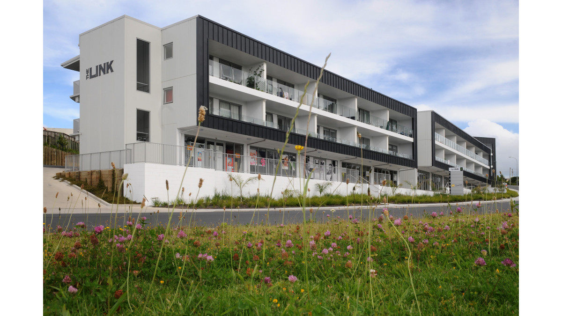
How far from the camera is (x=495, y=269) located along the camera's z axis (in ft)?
10.1

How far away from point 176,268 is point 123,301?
0.75 m

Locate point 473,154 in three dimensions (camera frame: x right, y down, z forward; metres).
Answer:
(31.60, -0.54, 63.72)

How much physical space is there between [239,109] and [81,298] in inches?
912

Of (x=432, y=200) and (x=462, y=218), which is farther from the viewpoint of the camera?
(x=432, y=200)

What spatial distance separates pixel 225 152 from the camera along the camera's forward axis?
2422 cm

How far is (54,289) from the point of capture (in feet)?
8.13

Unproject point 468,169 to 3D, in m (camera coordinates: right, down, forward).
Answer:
(30.68, 1.92, 63.56)

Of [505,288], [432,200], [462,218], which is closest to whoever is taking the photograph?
[505,288]

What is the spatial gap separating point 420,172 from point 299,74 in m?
27.8

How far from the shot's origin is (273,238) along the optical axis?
192 inches

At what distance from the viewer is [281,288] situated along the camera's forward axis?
2670mm

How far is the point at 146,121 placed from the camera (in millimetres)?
21391

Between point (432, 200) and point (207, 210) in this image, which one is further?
point (432, 200)

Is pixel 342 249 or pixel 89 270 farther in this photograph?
pixel 342 249

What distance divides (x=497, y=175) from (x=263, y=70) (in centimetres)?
1891

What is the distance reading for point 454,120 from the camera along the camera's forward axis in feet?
11.5

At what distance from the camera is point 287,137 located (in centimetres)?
185

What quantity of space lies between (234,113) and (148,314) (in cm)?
2284

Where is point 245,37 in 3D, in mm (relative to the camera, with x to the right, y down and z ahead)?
(-2118, -7114, 22969)

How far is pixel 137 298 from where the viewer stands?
238cm

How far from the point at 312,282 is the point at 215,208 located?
12724 mm

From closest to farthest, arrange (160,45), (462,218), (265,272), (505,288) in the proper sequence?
(505,288), (265,272), (462,218), (160,45)
